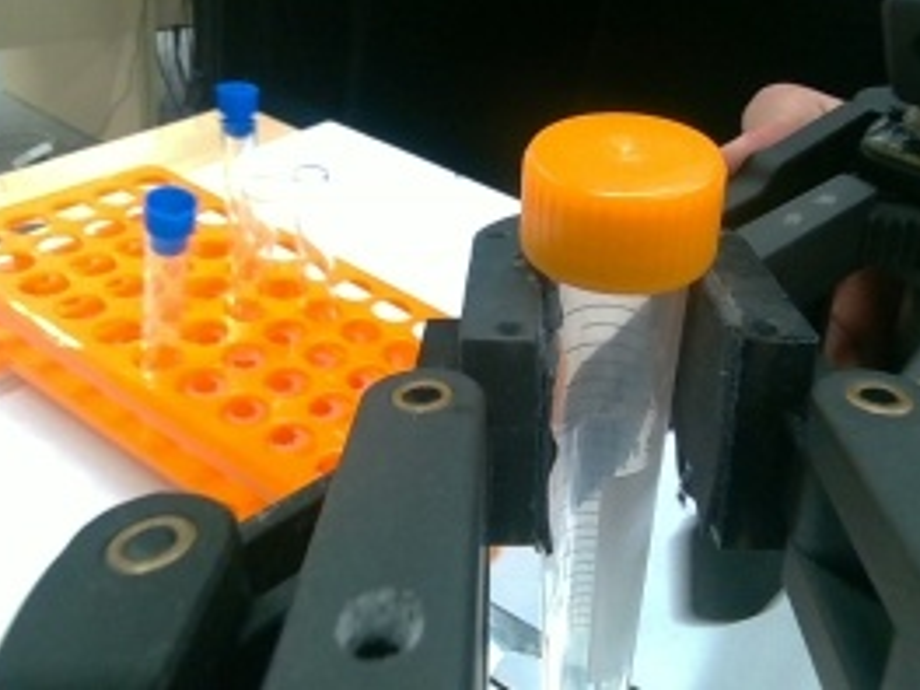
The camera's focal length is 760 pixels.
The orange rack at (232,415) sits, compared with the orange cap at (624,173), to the left in the photo.
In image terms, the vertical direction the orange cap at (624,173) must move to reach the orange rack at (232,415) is down.
